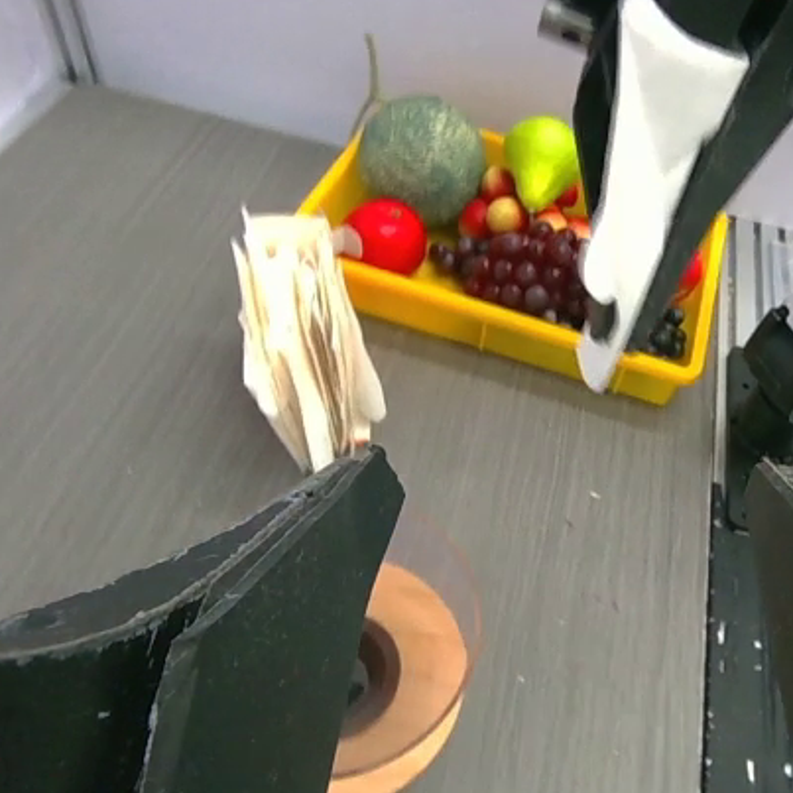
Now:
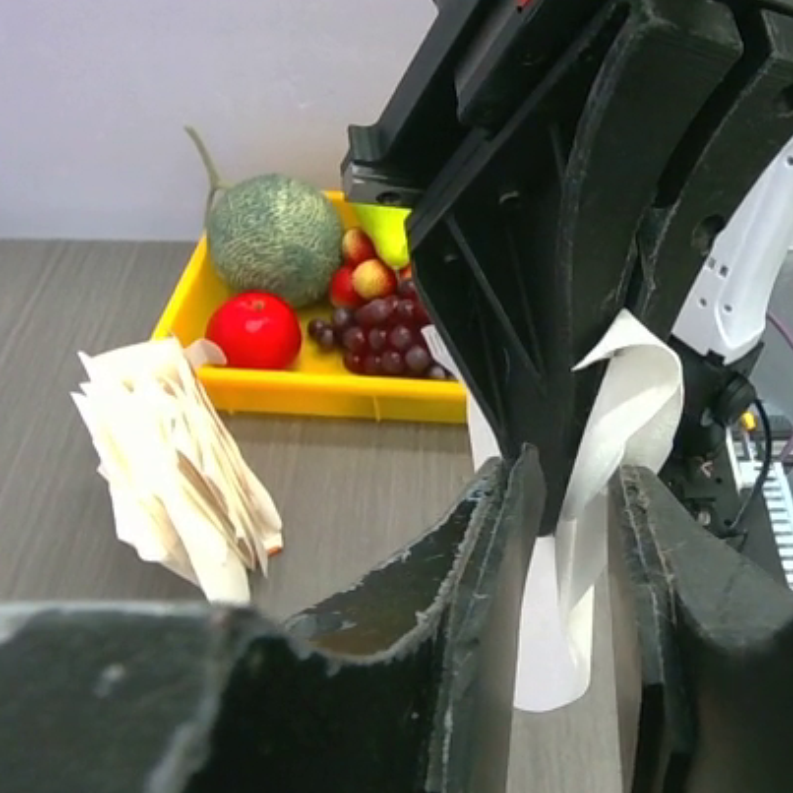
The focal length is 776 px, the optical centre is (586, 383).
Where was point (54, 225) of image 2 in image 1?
[211, 100]
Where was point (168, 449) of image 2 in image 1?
[301, 314]
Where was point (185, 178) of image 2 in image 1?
[345, 84]
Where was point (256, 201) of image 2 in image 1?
[417, 117]
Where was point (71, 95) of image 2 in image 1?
out of view
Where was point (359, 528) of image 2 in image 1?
[442, 442]
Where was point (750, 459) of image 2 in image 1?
out of view
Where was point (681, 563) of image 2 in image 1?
on the gripper
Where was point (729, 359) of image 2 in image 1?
out of view
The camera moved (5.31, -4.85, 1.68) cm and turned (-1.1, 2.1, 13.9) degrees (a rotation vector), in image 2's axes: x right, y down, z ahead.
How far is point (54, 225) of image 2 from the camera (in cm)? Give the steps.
Match in image 1: (211, 100)
Lens distortion: too large to triangulate
Depth ≈ 80.6 cm
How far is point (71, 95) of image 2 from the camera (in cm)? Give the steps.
Match in image 1: out of view, so can't triangulate
Depth ≈ 70.4 cm
